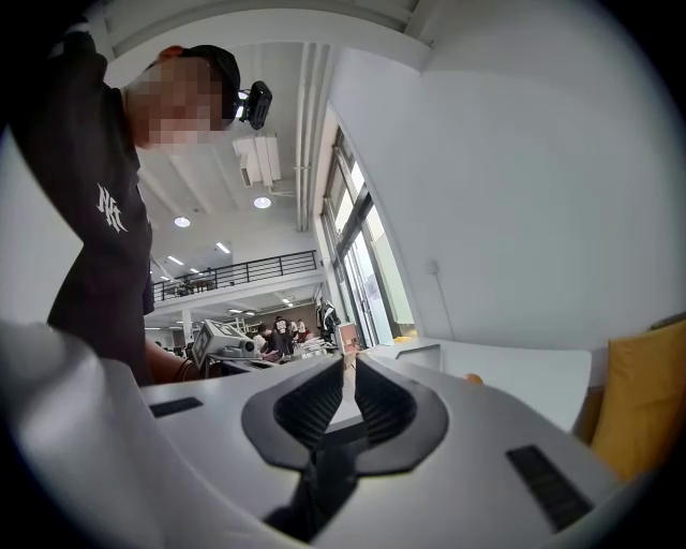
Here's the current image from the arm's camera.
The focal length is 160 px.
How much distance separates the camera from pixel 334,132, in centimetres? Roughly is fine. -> 275
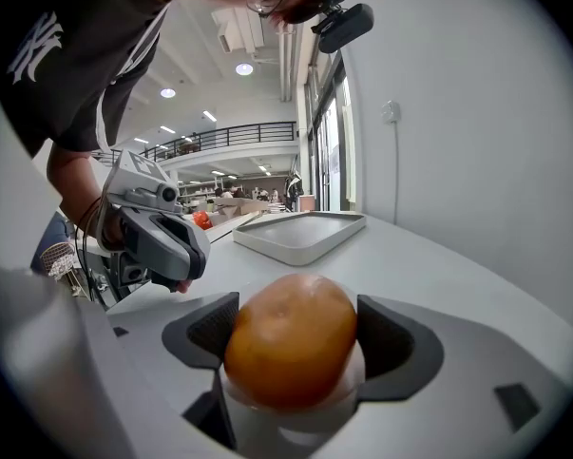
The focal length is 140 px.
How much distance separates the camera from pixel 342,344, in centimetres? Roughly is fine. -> 7
